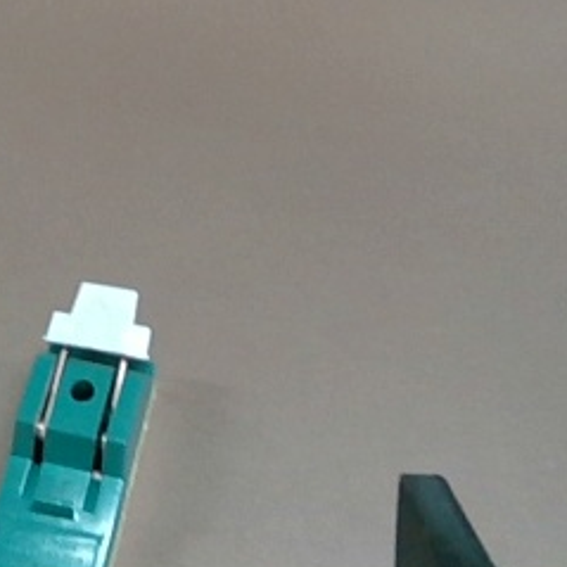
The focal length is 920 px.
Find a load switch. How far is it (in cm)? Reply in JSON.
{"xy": [60, 523], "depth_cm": 31.6}
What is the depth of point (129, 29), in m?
0.517
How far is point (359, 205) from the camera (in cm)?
45.0
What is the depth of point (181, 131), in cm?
47.3
